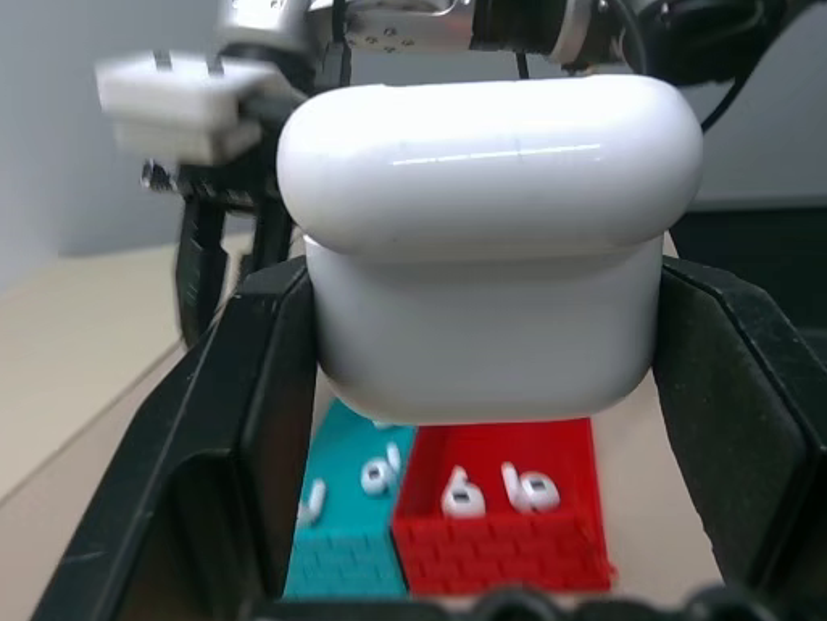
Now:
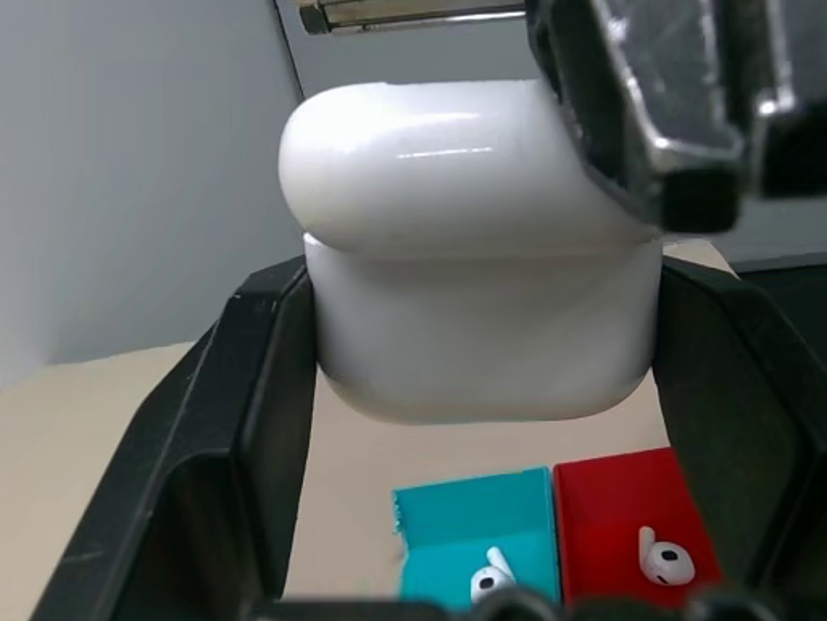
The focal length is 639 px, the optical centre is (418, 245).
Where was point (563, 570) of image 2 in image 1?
hidden
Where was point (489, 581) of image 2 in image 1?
hidden
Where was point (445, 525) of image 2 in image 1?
hidden
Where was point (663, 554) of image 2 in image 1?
hidden
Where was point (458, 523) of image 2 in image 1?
hidden
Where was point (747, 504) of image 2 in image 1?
on the gripper
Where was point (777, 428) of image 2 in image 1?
on the gripper
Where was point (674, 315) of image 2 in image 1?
on the gripper
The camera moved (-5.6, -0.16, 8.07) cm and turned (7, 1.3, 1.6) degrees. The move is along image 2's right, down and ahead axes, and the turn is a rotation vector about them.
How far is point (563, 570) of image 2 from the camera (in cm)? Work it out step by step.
Match in image 1: hidden, so can't triangulate
Estimated depth ~ 22.6 cm
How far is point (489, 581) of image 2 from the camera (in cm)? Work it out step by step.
Match in image 1: hidden, so can't triangulate
Estimated depth ~ 24.8 cm
